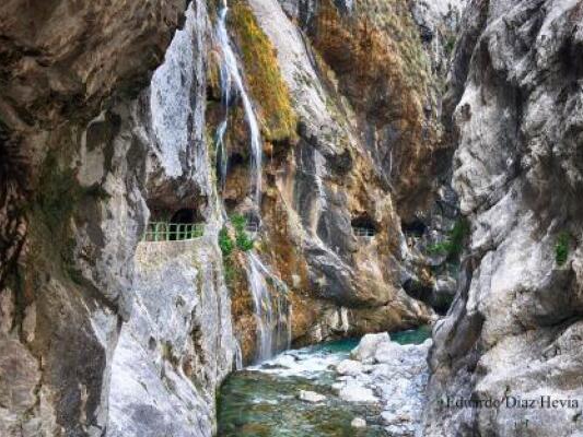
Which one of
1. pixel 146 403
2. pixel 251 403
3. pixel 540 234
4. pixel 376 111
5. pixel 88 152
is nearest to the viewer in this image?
pixel 88 152

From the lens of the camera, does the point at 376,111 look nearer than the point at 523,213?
No

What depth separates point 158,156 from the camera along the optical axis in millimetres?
12724

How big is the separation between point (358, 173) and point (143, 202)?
23847mm

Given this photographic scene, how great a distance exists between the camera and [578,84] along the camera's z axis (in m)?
11.5

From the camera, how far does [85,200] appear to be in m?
6.67

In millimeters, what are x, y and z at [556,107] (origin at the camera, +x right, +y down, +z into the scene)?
(6056, -2540, 12375)

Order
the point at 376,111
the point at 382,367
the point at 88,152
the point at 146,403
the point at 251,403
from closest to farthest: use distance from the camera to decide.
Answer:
the point at 88,152, the point at 146,403, the point at 251,403, the point at 382,367, the point at 376,111

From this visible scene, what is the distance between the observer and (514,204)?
13.3 meters

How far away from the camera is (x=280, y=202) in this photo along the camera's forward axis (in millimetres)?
26318

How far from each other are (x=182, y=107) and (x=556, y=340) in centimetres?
1127

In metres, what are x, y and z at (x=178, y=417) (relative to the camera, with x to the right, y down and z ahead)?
(-2.07, 3.67, 10.01)

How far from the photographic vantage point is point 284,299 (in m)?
24.3

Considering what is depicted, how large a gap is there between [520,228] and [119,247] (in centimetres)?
934

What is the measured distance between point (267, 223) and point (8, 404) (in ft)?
67.1

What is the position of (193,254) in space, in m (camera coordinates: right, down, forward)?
(-2.91, 1.05, 16.09)

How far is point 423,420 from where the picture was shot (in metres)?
13.5

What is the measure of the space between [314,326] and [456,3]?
3316 cm

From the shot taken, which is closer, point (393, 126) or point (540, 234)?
point (540, 234)

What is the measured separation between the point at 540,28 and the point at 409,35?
26.7m

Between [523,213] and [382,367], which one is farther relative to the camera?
[382,367]

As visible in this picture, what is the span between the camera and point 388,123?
3641 centimetres

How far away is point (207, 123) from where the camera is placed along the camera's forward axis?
22376 millimetres
